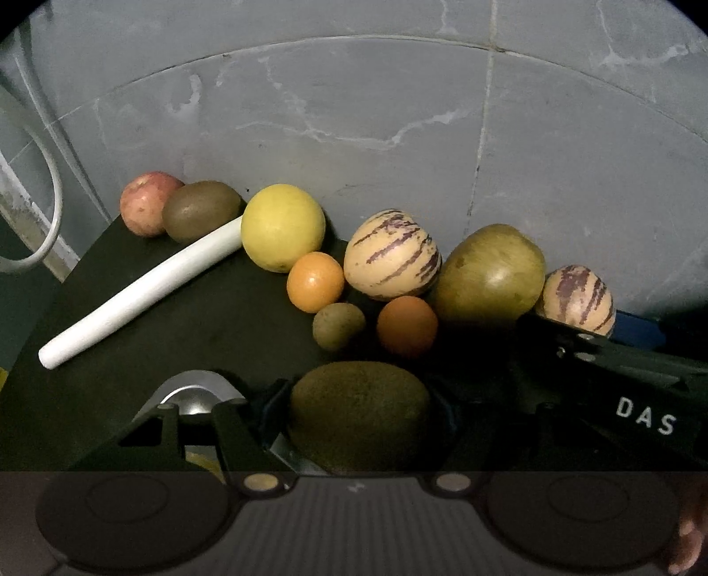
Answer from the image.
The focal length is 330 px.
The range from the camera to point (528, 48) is 8.5 cm.
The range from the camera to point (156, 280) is 20.4 cm.
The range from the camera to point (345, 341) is 17.2 cm.
